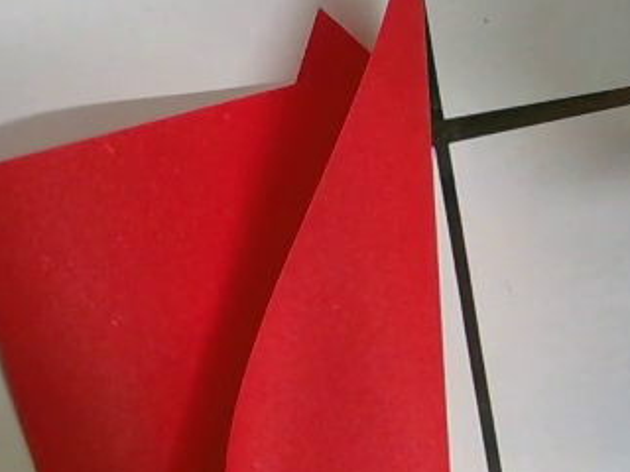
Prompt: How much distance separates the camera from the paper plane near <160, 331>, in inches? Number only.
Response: 3.5

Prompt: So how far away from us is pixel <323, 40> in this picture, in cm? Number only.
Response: 11.5

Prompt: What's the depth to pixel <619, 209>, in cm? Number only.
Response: 18.0

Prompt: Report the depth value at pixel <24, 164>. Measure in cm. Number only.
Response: 8.0

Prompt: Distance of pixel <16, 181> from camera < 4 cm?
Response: No.

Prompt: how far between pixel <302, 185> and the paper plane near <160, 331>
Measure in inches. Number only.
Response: 1.2

